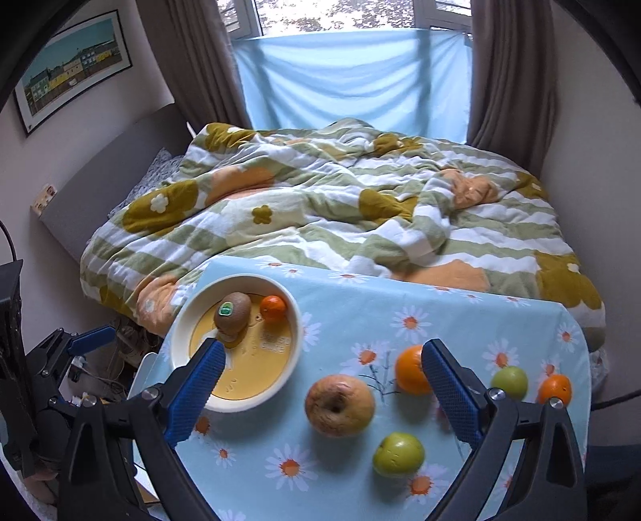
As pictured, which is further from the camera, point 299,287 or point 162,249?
point 162,249

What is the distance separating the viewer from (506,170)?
2.466 feet

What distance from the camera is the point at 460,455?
0.193 m

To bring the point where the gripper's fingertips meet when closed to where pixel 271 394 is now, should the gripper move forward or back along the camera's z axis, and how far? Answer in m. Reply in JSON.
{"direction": "forward", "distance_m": 0.115}

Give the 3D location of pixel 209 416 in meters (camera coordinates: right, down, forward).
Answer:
(-0.148, 0.189, 0.263)

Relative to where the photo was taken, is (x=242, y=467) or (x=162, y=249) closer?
(x=242, y=467)

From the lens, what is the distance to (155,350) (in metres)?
0.889

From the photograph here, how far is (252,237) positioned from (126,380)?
1.180 metres

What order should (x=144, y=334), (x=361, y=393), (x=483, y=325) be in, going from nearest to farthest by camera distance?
(x=361, y=393) → (x=483, y=325) → (x=144, y=334)

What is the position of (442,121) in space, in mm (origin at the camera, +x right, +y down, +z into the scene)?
(684, -855, 1063)

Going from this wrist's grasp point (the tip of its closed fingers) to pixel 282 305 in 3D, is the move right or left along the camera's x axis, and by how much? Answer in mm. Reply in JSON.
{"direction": "left", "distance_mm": 51}

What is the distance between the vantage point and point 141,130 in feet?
3.011

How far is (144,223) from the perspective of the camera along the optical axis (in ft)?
2.399

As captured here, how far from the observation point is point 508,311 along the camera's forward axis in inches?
11.30

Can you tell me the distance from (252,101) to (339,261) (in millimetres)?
1300

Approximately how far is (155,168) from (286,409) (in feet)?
4.402

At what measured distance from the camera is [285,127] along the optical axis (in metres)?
1.342

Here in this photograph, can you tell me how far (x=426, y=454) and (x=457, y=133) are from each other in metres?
1.500

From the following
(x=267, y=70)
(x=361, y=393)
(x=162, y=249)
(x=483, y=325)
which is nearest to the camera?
(x=361, y=393)

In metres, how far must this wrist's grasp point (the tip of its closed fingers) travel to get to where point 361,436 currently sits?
0.186

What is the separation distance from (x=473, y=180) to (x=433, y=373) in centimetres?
88.0

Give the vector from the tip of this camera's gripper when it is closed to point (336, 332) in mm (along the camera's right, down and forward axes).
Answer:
(19, 40, 188)

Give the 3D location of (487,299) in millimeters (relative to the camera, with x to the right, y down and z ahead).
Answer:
(253, 38, 311)

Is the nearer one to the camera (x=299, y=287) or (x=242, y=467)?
(x=242, y=467)

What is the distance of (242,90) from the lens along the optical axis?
3.460 feet

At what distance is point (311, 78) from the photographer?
3.463 feet

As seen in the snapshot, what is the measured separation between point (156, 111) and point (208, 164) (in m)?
0.720
